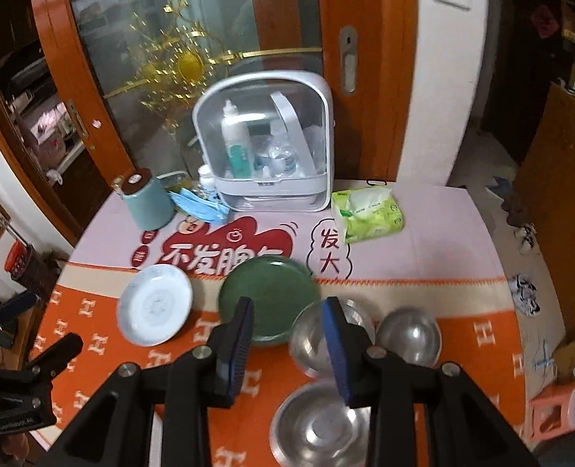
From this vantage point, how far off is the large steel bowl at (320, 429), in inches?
The depth is 11.6 in.

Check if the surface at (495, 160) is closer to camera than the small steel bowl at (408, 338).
no

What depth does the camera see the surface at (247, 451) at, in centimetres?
Depth: 27.9 cm.

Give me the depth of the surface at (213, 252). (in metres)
Roughly 0.531 m from the viewpoint.

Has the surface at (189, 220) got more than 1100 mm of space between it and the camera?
no

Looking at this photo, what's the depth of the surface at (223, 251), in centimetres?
53.0 cm from the camera.

